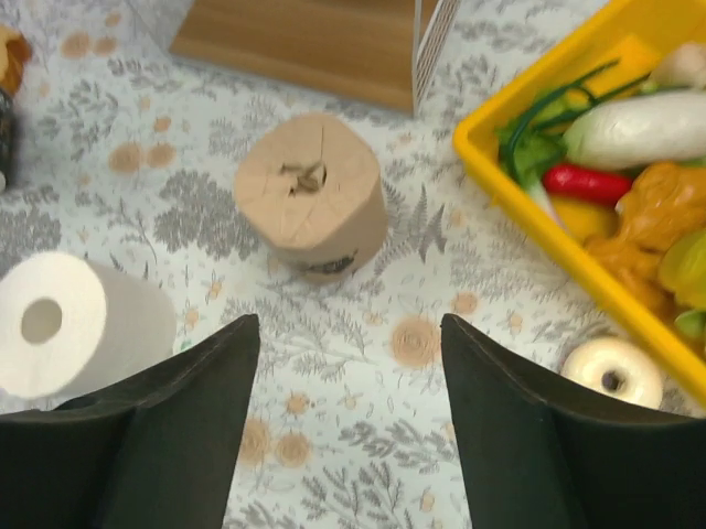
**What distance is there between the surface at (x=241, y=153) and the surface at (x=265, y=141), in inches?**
5.4 in

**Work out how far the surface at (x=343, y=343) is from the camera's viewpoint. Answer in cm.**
38.9 cm

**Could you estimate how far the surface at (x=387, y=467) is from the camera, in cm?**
36.0 cm

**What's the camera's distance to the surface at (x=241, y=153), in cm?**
45.1 cm

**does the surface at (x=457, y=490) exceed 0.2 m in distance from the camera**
yep

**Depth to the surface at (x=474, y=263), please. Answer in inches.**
15.4 in

